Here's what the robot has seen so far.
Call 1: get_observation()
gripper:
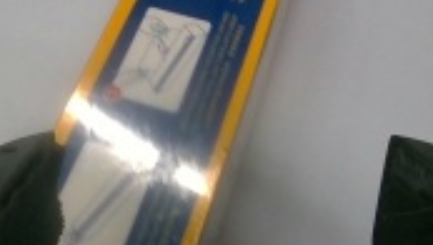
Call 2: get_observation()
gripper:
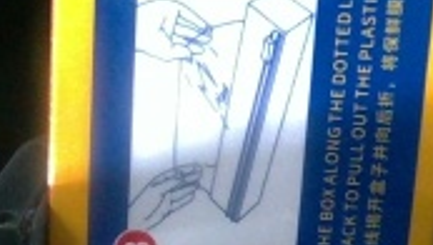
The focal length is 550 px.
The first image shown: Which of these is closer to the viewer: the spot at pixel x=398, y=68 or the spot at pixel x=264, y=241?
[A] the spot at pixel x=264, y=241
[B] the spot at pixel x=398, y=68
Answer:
A
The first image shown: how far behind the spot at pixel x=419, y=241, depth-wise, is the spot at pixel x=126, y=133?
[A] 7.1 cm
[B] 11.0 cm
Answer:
A
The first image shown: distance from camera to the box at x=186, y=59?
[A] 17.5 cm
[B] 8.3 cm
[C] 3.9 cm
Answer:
A
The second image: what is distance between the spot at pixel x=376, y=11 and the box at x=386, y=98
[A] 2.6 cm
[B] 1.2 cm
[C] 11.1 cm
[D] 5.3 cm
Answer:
B
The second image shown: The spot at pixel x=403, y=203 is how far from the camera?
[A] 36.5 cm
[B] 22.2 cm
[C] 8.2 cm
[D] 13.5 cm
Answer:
C
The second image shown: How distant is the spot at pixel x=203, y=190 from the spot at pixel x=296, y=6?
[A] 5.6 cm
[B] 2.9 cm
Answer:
B
